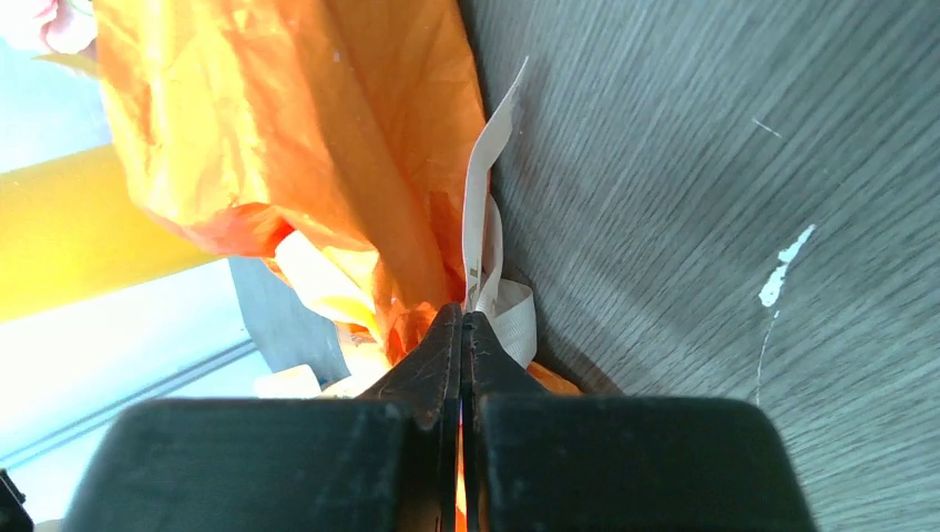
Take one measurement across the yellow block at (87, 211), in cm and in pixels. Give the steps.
Actual size ≈ 10.4 cm
Opposite edges: (73, 156), (109, 290)
Size in pixels = √((109 − 73)² + (290 − 156)²) = 139 px
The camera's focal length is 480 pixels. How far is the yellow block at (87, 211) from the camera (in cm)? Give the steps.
Depth = focal length × actual size ÷ size in pixels = 480 × 10.4 ÷ 139 = 35.9 cm
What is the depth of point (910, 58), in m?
0.090
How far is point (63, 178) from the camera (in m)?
0.341
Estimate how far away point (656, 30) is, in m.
0.124
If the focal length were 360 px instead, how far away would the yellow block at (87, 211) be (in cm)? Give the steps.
Depth = focal length × actual size ÷ size in pixels = 360 × 10.4 ÷ 139 = 26.9 cm
